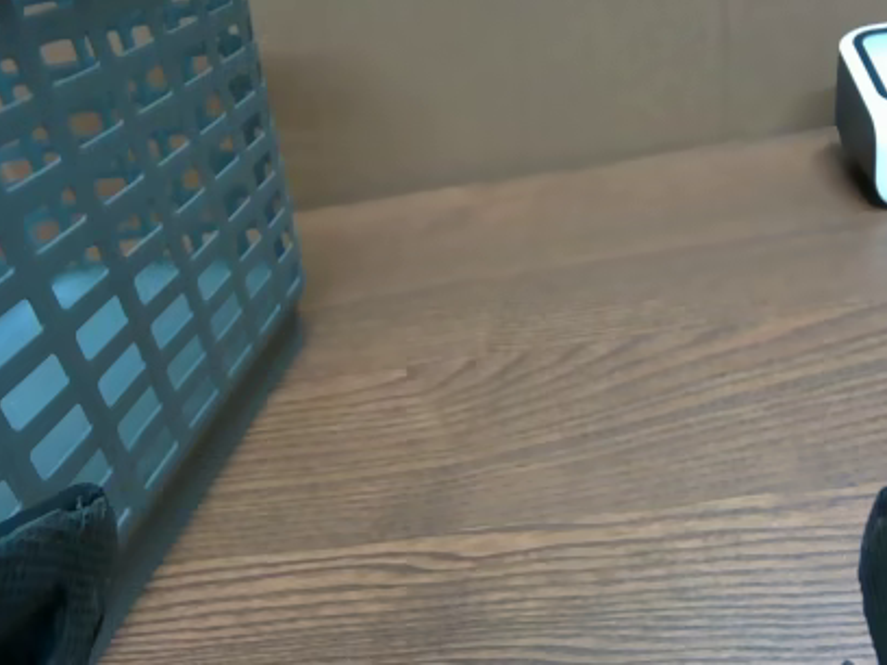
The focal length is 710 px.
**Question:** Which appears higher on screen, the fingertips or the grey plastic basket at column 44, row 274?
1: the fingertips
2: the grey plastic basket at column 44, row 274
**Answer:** 2

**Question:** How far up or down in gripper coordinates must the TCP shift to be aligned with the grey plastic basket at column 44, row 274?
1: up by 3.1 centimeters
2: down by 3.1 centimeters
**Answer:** 2

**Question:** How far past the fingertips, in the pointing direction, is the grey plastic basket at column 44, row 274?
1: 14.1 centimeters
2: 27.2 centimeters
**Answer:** 1

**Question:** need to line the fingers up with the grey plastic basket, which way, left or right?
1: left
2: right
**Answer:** 1

